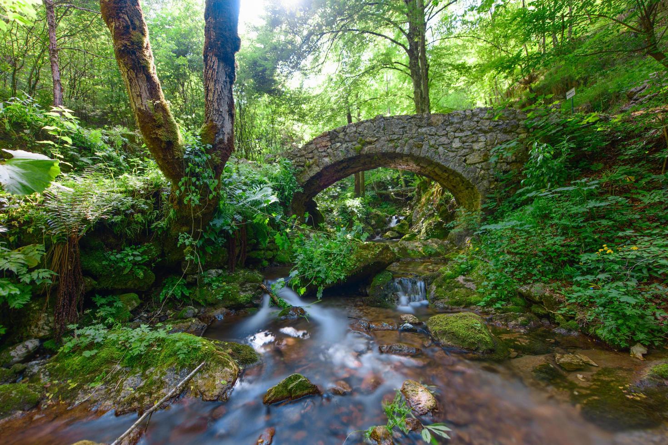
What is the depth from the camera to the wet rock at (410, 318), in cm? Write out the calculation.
Edges: (400, 318), (421, 322)
Real size across the line of sight ~ 30.4 cm
Size in the image = sqrt((421 - 400)**2 + (322 - 318)**2) = 21 px
Focal length ~ 240 px
Distance from the camera = focal length * real size / size in the image = 240 * 30.4 / 21 = 347.4 cm
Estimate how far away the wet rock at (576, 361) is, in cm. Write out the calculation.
Edges: (555, 362), (594, 362)
Real size across the line of sight ~ 34.9 cm
Size in the image = 594 - 555 = 39 px
Distance from the camera = focal length * real size / size in the image = 240 * 34.9 / 39 = 214.8 cm
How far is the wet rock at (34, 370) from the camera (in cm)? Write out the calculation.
Edges: (23, 372), (47, 363)
Real size across the line of sight ~ 21.8 cm
Size in the image = sqrt((47 - 23)**2 + (372 - 363)**2) = 26 px
Distance from the camera = focal length * real size / size in the image = 240 * 21.8 / 26 = 201.2 cm
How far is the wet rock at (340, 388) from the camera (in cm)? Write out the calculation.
Edges: (328, 390), (352, 390)
Real size across the line of sight ~ 21.2 cm
Size in the image = 352 - 328 = 24 px
Distance from the camera = focal length * real size / size in the image = 240 * 21.2 / 24 = 212.0 cm
